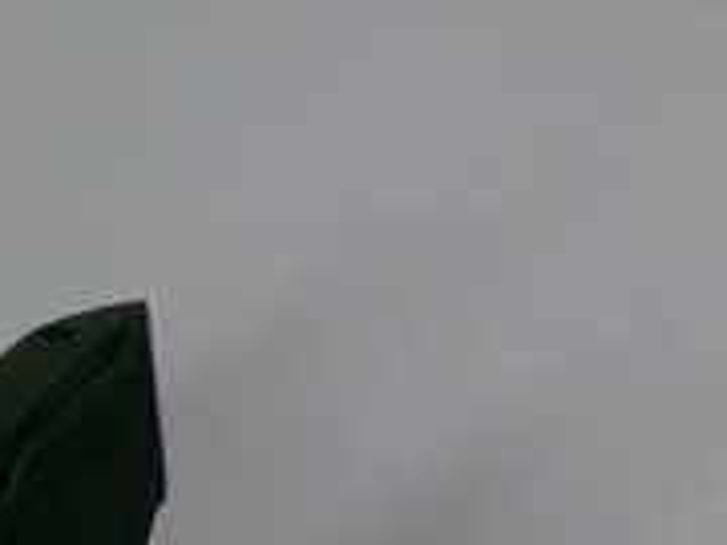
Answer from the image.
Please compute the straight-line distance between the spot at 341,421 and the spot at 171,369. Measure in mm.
42 millimeters
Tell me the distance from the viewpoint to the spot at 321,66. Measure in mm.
273 millimeters
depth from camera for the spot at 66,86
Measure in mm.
255 millimeters
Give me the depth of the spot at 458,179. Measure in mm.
256 millimeters
